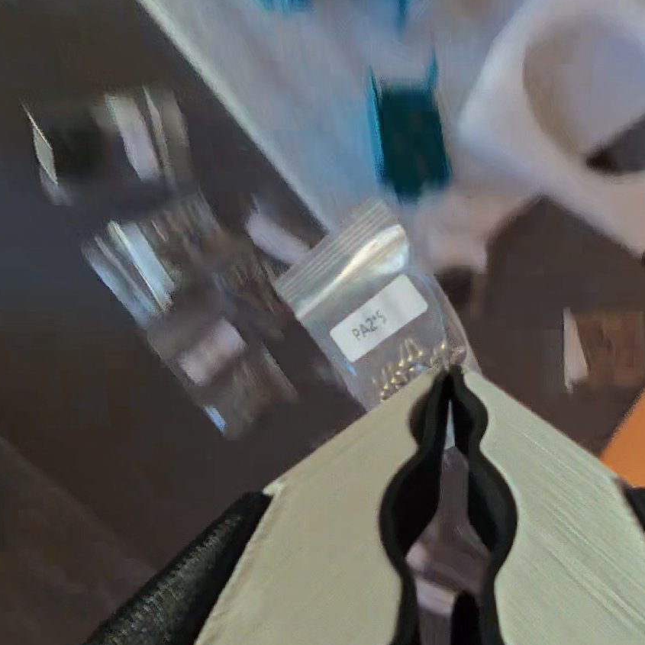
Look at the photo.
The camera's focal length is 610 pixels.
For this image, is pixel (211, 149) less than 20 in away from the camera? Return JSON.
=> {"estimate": true}
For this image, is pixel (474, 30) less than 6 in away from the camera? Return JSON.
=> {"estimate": false}
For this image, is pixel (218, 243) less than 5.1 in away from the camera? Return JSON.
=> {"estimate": false}
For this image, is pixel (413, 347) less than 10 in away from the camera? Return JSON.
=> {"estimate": true}
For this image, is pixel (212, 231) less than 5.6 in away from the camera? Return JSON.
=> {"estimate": false}
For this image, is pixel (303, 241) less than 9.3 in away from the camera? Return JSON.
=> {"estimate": false}
